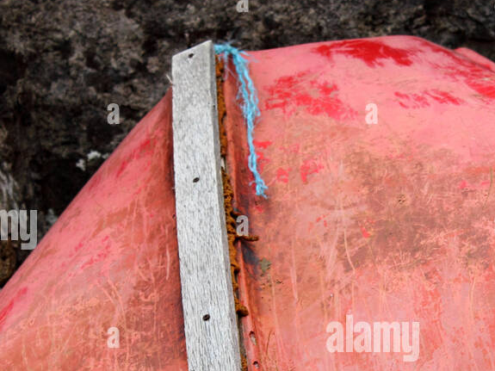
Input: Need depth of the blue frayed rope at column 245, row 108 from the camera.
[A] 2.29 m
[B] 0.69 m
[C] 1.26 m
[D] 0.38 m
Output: C
